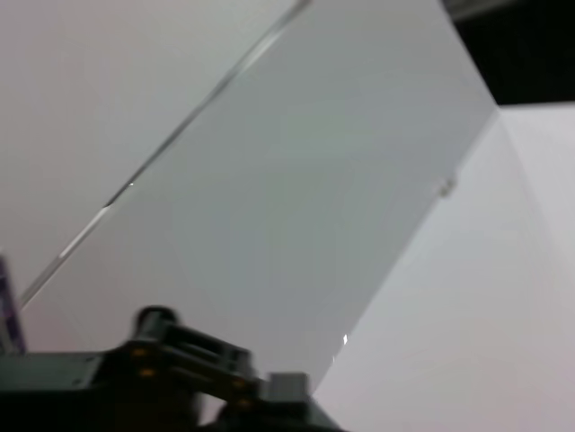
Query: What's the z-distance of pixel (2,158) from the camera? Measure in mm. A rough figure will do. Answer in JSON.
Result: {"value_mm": 581}
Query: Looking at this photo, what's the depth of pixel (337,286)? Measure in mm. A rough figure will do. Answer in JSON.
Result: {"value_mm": 826}
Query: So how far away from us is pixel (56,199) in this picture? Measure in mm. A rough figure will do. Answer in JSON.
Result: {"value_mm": 607}
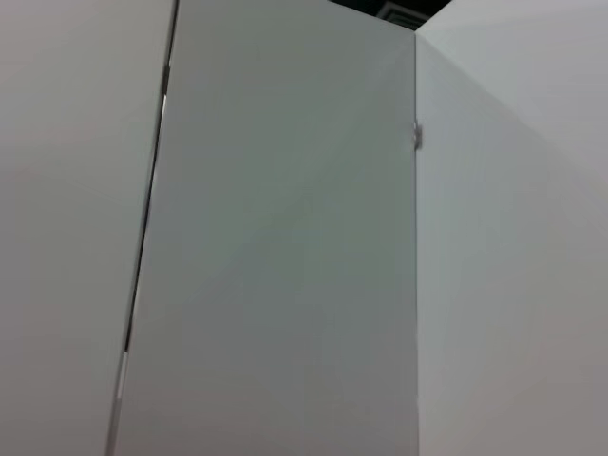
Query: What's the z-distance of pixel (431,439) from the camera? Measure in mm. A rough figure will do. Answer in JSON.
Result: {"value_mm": 780}
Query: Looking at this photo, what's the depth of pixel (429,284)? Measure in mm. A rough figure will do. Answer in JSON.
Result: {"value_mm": 848}
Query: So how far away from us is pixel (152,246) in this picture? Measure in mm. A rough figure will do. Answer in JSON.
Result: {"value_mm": 736}
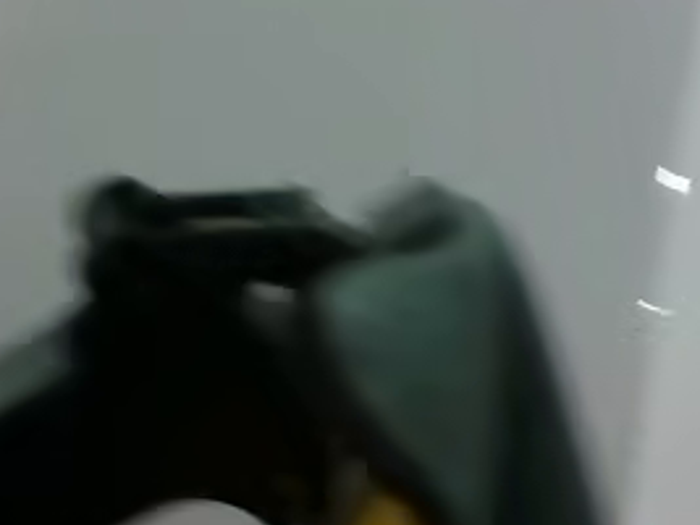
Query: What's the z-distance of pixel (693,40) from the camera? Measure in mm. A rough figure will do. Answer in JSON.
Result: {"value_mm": 916}
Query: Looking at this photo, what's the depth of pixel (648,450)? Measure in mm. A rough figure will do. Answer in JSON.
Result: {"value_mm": 869}
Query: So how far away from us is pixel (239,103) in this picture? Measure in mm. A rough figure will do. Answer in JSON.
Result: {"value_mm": 809}
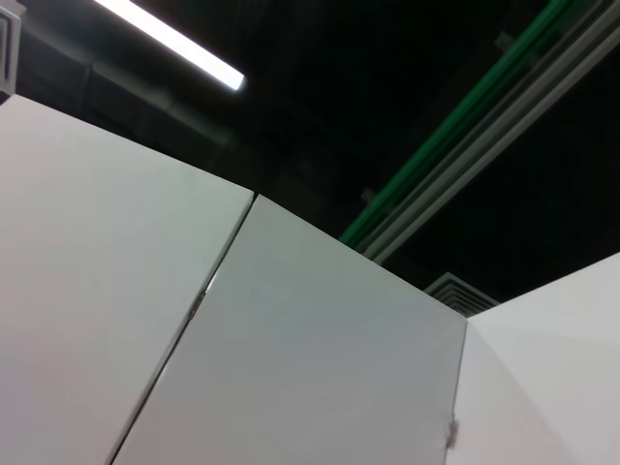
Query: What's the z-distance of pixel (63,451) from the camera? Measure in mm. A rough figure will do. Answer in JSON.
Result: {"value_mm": 628}
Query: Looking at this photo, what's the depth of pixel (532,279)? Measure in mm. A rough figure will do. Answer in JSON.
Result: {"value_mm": 2989}
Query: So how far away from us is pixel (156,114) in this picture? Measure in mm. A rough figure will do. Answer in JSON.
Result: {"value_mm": 3094}
